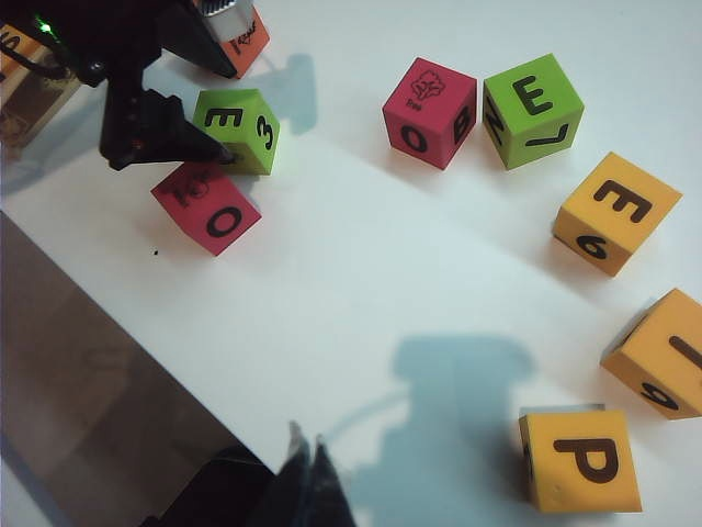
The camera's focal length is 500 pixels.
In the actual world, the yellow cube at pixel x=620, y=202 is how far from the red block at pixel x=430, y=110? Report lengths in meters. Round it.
0.14 metres
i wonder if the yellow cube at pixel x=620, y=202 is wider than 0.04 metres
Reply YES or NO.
YES
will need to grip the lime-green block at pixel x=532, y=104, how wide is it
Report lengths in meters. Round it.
0.07 metres
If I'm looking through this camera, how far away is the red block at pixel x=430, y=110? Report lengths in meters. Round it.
0.36 metres
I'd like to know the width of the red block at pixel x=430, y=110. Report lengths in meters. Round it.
0.07 metres
